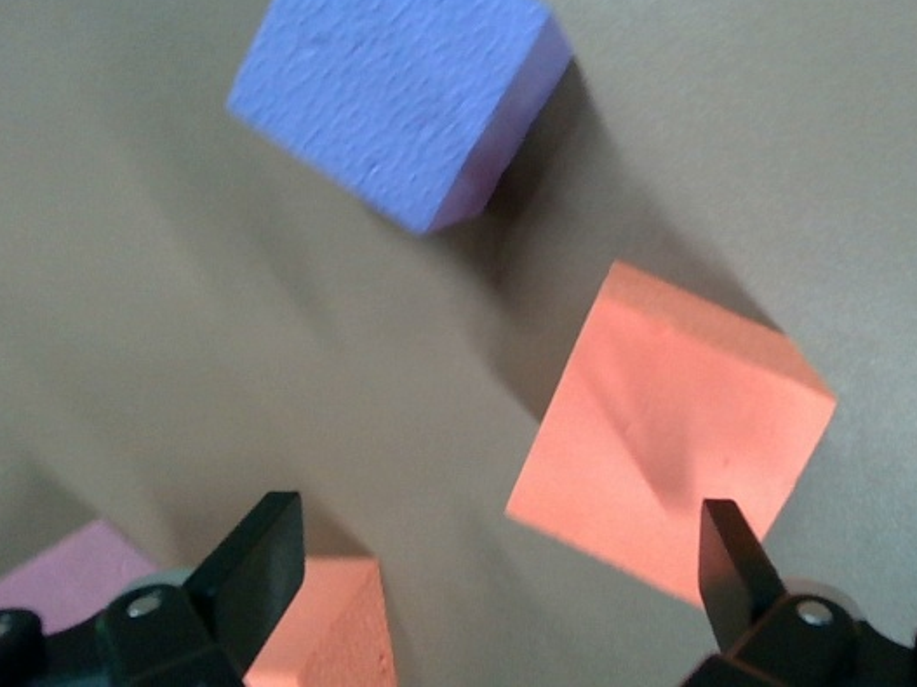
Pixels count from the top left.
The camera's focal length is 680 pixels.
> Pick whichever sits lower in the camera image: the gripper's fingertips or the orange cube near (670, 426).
The gripper's fingertips
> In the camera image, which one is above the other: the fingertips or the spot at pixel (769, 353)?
The spot at pixel (769, 353)
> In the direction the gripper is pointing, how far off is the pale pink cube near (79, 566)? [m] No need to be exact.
~0.07 metres
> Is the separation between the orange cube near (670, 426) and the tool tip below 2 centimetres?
No
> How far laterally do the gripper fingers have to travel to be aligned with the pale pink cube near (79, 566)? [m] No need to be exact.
0.16 metres left
